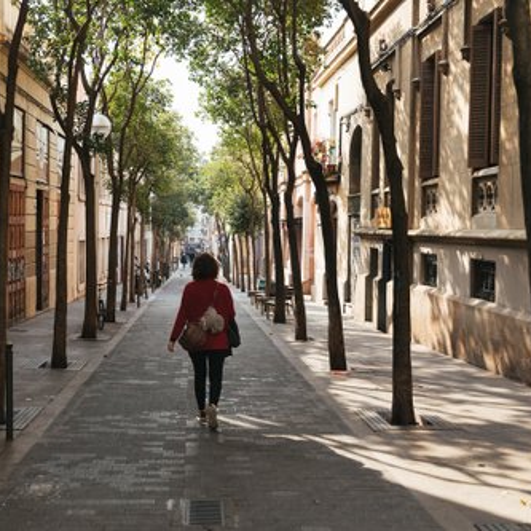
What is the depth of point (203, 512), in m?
6.375
